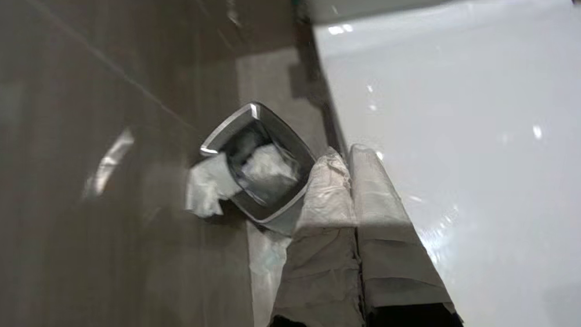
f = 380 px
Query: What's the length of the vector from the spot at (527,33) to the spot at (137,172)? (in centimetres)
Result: The 3D distance between the spot at (527,33) and the spot at (137,172) comes to 60.2 centimeters.
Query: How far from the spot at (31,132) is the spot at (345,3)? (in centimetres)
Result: A string stretched from the spot at (345,3) to the spot at (31,132) would measure 43.9 centimeters.
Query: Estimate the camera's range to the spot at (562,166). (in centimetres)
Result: The distance from the camera to the spot at (562,166) comes out to 47.7 centimeters.
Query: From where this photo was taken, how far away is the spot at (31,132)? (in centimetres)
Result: The range from the camera to the spot at (31,132) is 40.3 centimeters.
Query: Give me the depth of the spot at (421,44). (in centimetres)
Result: In camera coordinates, the spot at (421,44) has a depth of 56.5 centimeters.
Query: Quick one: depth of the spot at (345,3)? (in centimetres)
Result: From the lens, the spot at (345,3) is about 57.1 centimeters away.
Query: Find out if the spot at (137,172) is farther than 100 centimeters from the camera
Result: No.
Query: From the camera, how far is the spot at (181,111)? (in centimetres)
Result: The distance from the camera to the spot at (181,111) comes out to 72.8 centimeters.
